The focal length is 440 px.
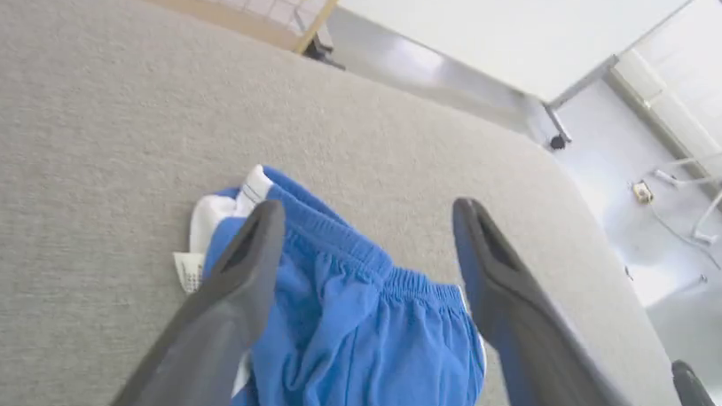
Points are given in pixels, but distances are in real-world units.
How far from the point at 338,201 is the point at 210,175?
96mm

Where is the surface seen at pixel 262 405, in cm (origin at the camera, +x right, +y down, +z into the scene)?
(-4.7, 9.6, 20.8)

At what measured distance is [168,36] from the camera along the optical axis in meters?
0.305

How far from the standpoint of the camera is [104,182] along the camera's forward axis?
222mm

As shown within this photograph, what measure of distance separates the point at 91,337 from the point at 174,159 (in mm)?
108

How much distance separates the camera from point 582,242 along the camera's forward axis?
565 millimetres

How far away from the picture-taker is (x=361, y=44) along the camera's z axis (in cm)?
119.2

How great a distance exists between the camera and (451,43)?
1334mm

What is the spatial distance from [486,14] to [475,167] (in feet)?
3.129

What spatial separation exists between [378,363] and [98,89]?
221 mm

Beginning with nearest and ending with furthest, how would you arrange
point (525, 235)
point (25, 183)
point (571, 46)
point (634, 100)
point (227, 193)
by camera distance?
point (25, 183), point (227, 193), point (525, 235), point (571, 46), point (634, 100)

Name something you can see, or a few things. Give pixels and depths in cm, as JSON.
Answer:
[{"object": "garment", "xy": [354, 359], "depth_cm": 22.2}]

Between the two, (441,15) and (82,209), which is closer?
(82,209)

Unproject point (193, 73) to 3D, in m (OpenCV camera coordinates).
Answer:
(-0.119, -0.092, 0.301)

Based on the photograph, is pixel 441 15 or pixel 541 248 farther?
pixel 441 15

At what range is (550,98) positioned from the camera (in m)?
1.714

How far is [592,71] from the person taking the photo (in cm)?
160.7

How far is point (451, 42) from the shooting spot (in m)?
1.327
